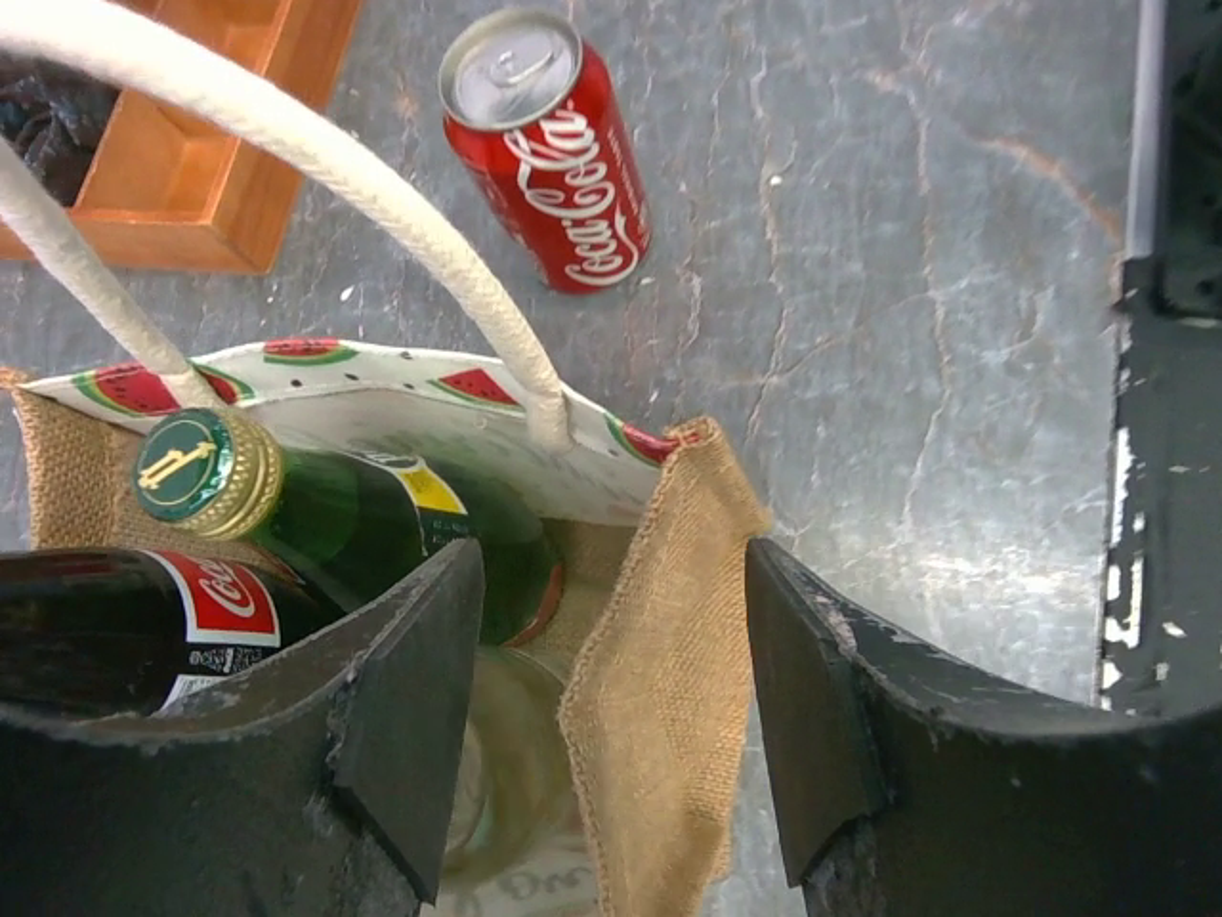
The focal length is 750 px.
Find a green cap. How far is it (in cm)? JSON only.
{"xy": [210, 467], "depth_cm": 15.3}
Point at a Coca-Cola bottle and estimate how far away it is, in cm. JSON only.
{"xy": [107, 629], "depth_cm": 17.5}
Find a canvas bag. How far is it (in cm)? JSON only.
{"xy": [652, 619], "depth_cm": 18.9}
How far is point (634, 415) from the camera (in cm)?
33.9
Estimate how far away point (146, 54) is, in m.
0.106
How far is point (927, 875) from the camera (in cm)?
6.6
